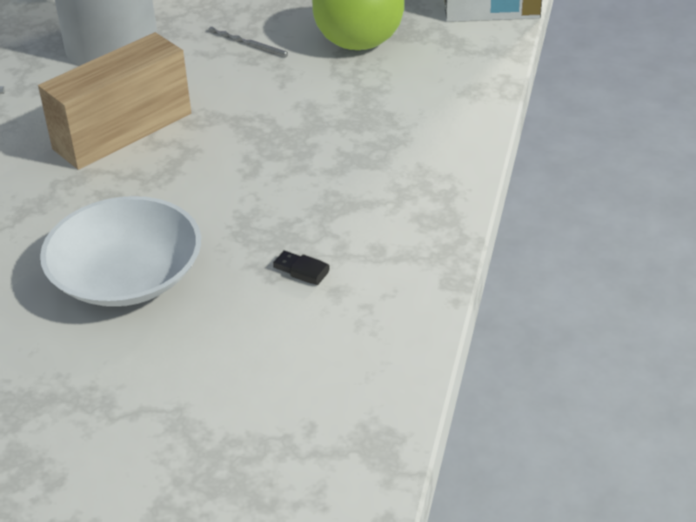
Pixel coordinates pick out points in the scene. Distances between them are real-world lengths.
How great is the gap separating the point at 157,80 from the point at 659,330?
3.185ft

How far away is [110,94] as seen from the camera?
0.774 meters

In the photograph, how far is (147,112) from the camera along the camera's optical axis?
802mm

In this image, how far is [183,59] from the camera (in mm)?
800

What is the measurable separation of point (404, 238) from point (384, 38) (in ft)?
0.638

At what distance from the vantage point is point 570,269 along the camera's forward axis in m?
1.685

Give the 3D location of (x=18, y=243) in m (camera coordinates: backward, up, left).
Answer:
(-0.735, 0.010, 0.191)

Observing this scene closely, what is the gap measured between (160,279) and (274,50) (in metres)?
0.241

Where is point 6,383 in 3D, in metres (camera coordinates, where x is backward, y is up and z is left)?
(-0.651, -0.063, 0.176)

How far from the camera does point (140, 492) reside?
59.5 centimetres

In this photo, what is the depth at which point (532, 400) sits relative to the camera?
151.1 cm

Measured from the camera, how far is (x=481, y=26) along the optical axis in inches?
35.44

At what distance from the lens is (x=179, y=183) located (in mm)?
773

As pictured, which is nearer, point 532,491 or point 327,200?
point 327,200

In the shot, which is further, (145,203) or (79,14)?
(79,14)

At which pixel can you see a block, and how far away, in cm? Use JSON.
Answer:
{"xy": [116, 99], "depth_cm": 77.9}

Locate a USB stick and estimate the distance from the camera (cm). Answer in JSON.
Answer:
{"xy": [302, 267], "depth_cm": 70.0}

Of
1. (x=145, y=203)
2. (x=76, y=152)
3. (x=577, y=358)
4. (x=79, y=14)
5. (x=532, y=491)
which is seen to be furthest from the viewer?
(x=577, y=358)

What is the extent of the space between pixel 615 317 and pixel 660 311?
6.0 cm
